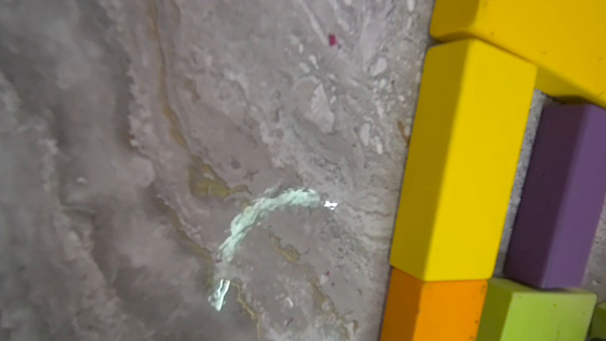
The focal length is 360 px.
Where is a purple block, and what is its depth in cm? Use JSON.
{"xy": [576, 145], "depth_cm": 12.1}
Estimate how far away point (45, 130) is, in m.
0.07
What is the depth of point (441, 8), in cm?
9.8
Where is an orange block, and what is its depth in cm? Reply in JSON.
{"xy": [433, 311], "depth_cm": 10.4}
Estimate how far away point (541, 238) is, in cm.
12.9
